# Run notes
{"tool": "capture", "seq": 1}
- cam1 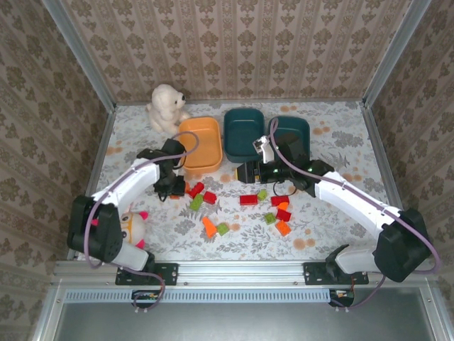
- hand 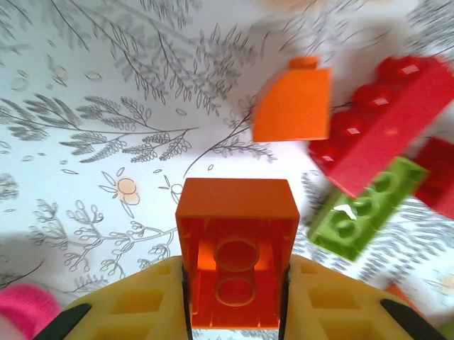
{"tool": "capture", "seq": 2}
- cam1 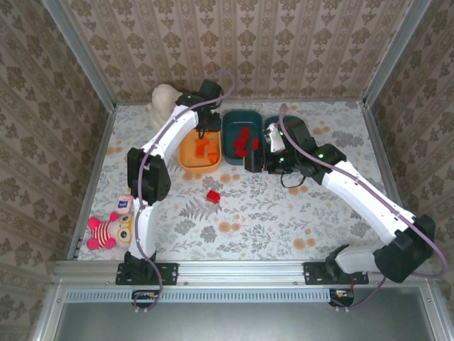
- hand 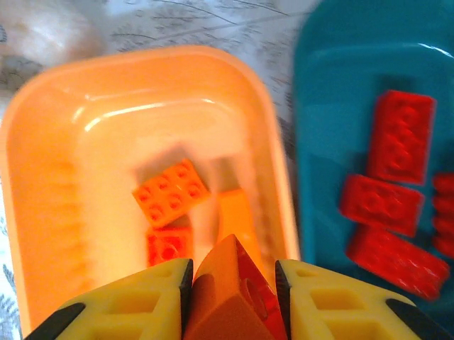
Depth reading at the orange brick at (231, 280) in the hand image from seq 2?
67 mm.
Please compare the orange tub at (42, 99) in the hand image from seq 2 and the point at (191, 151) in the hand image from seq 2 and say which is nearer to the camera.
The orange tub at (42, 99) in the hand image from seq 2.
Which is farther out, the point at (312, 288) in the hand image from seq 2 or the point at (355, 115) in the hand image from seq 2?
The point at (355, 115) in the hand image from seq 2.
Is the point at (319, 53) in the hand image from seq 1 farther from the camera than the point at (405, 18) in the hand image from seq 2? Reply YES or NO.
NO.
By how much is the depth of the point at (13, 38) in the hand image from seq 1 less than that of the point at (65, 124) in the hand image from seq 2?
61 mm.
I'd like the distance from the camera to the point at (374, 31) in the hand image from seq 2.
207 mm.
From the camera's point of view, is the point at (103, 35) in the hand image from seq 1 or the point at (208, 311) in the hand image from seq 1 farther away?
The point at (103, 35) in the hand image from seq 1.
